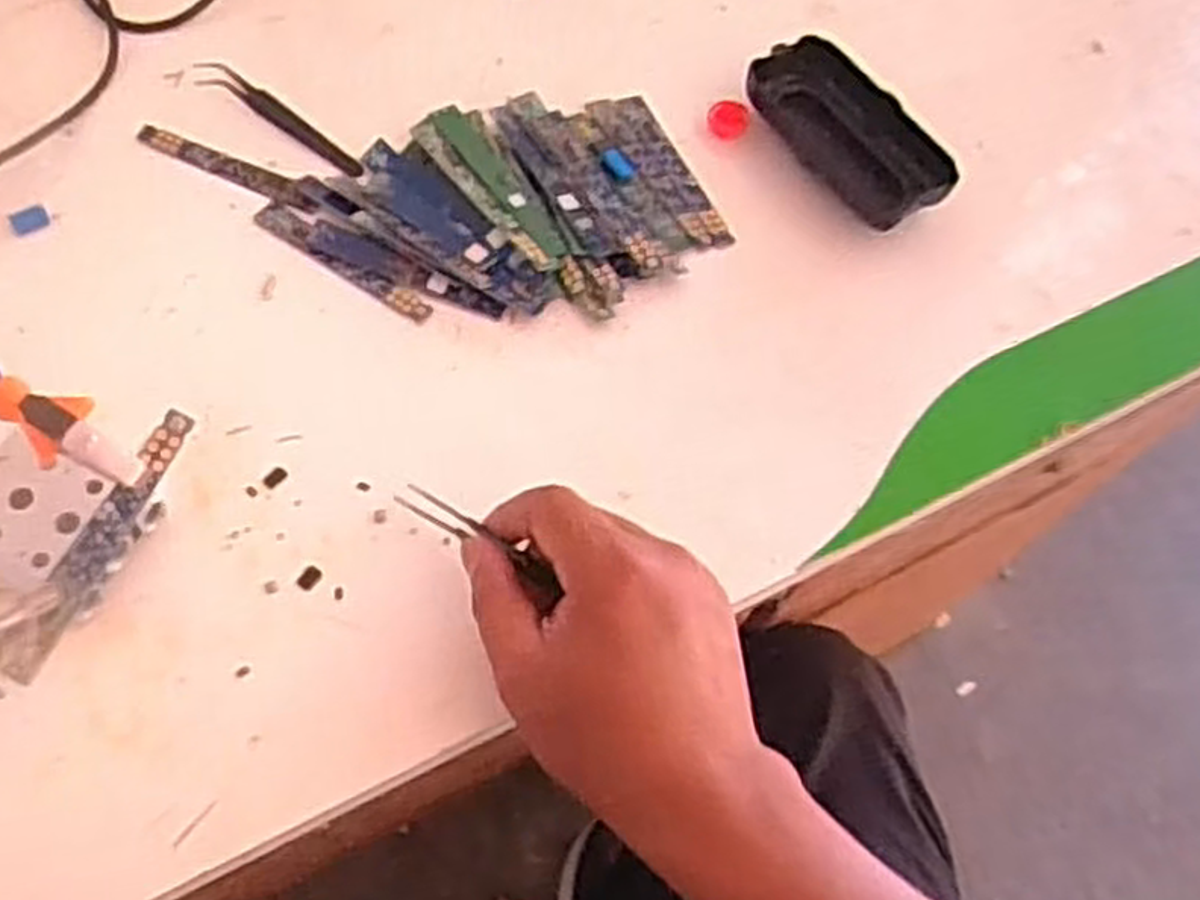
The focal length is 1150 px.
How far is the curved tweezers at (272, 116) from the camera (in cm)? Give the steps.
Edge pixels: (198, 63), (363, 173)
Real size parallel to the image plane ≈ 10.0 cm
Size in the image = sqrt((363 - 198)^2 + (173 - 63)^2) = 198 px
Distance = focal length * real size / size in the image = 1150 * 10.0 / 198 = 58.1 cm
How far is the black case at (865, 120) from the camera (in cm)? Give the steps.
Edge pixels: (770, 50), (927, 209)
Real size parallel to the image plane ≈ 11.0 cm
Size in the image = sqrt((927 - 770)^2 + (209 - 50)^2) = 223 px
Distance = focal length * real size / size in the image = 1150 * 11.0 / 223 = 56.7 cm
